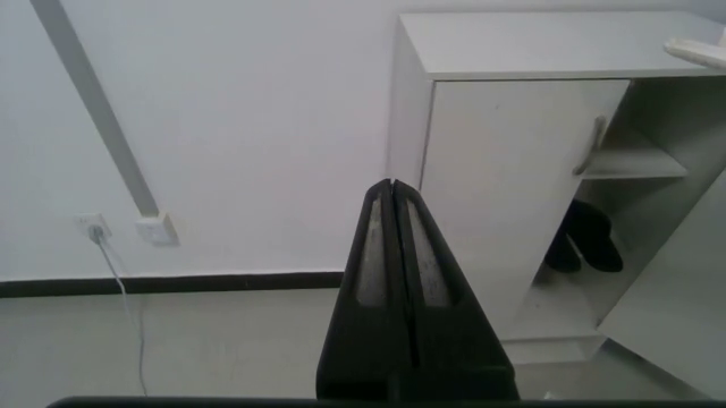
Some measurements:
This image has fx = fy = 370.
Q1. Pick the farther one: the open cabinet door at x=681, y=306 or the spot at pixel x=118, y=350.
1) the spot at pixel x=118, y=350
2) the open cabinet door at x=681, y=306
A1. 1

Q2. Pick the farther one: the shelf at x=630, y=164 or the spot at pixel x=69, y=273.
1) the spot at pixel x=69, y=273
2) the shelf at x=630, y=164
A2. 1

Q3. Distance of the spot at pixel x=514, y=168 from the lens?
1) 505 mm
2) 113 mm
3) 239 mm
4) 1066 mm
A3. 1

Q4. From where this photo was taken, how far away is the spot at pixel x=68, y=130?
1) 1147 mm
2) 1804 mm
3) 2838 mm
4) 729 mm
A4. 4

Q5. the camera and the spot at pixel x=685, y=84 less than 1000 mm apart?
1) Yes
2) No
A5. 1

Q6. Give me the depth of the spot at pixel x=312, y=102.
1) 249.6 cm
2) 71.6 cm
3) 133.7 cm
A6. 2

